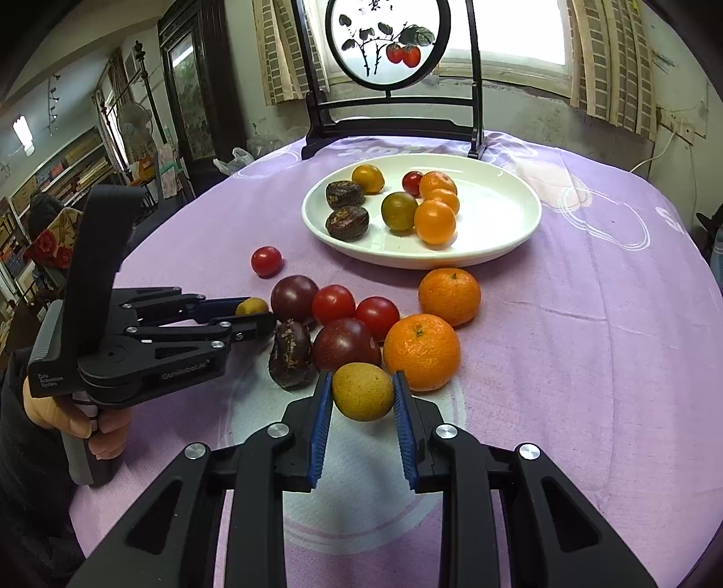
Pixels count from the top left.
[request] Where along the depth axis is point x=169, y=354, counting from the camera?
(A) 117 millimeters
(B) 198 millimeters
(C) 69 millimeters
(D) 336 millimeters
[reply] A
[request] What is the distance between point x=419, y=428 and point x=427, y=528, measured point to point?
(A) 49 millimeters
(B) 82 millimeters
[reply] B
[request] Of the two, point x=377, y=516 and point x=373, y=247, which one is farther back?
(A) point x=377, y=516
(B) point x=373, y=247
[reply] B
[request] From the camera, how far is point x=224, y=225?
(A) 1457 millimeters
(B) 2972 millimeters
(C) 350 millimeters
(D) 714 millimeters
[reply] C
[request] What depth does the camera see point x=419, y=428 at?
(A) 250 millimeters
(B) 79 millimeters
(C) 44 millimeters
(D) 141 millimeters
[reply] B
